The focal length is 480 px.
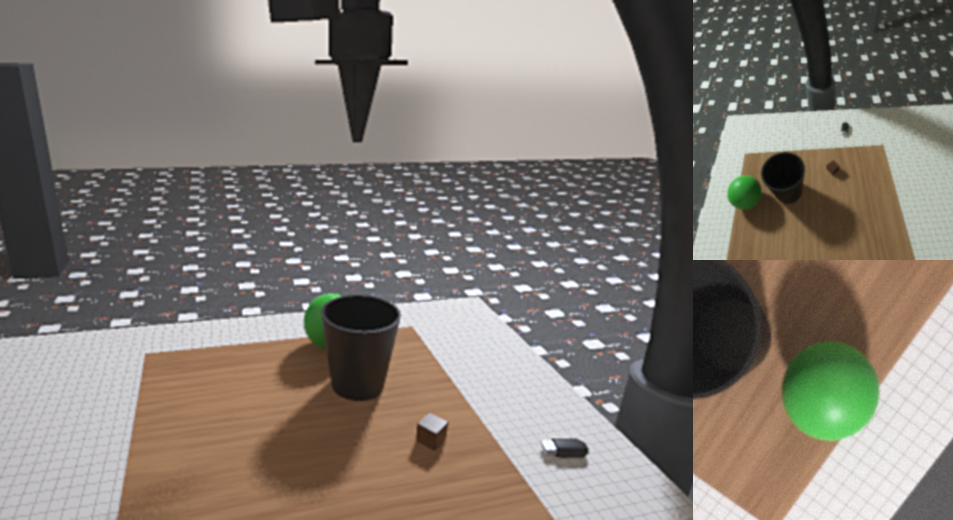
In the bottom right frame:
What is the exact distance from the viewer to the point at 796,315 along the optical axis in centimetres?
36.2

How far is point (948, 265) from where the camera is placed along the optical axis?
13.77 inches

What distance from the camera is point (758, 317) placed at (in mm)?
274

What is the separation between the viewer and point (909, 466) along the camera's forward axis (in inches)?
14.18

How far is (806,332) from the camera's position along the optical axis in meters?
0.362
